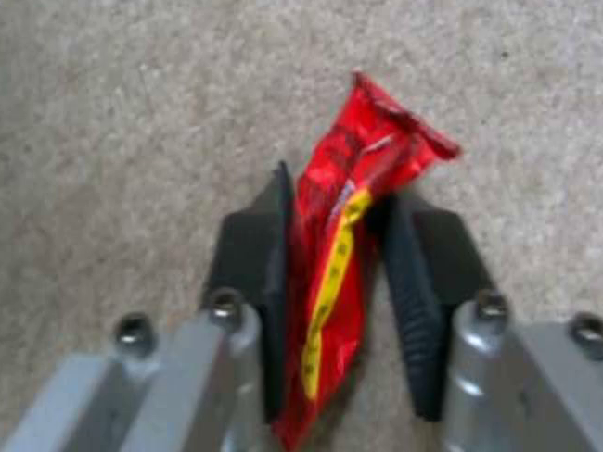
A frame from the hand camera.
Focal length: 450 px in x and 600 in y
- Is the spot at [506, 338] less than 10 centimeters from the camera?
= yes
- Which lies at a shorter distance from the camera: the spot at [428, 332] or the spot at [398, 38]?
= spot at [428, 332]
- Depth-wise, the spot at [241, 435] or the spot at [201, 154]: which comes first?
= spot at [241, 435]
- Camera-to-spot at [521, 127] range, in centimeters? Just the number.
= 13.6
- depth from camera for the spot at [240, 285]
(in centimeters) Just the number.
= 8.7
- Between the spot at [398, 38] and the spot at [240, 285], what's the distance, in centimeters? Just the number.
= 9.2
